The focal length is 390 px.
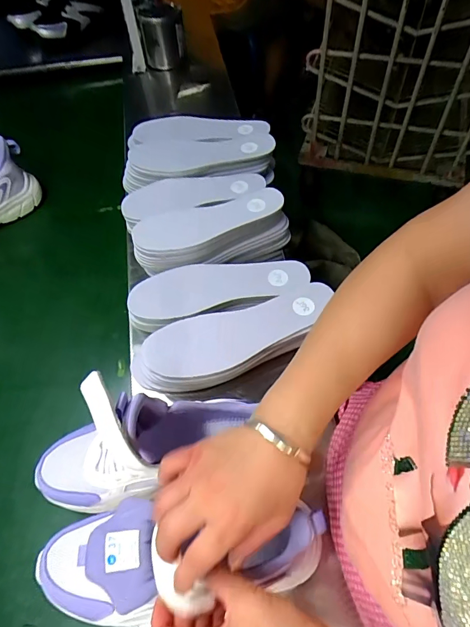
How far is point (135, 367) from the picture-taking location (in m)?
0.48

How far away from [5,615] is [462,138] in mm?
1829

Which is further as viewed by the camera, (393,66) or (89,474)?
(393,66)

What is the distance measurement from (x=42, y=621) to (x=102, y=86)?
1143mm

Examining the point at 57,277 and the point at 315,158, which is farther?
the point at 315,158

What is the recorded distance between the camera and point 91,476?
377 mm

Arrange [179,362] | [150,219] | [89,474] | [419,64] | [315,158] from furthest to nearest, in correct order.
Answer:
1. [315,158]
2. [419,64]
3. [150,219]
4. [179,362]
5. [89,474]

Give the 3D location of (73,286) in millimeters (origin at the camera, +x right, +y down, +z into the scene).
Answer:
(-270, -43, 663)

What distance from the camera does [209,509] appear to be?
25.2cm

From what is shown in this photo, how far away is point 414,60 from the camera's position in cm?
136.3

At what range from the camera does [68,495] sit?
1.269 feet

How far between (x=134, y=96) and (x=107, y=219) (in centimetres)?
53.9

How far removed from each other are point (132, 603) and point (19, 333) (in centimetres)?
46.9

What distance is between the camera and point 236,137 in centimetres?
67.6

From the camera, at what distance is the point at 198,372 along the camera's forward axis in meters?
0.44

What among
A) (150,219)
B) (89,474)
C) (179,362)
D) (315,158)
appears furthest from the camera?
(315,158)

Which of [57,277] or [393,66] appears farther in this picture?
[393,66]

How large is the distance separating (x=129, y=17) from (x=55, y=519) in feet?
3.27

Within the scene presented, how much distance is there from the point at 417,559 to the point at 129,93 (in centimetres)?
117.5

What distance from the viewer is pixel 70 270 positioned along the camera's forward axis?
0.68 meters

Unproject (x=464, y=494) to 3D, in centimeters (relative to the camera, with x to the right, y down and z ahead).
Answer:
(10.1, 8.0, 16.9)

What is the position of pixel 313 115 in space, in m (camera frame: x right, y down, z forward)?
(0.321, -0.799, 1.642)

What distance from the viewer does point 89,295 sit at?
0.64 meters
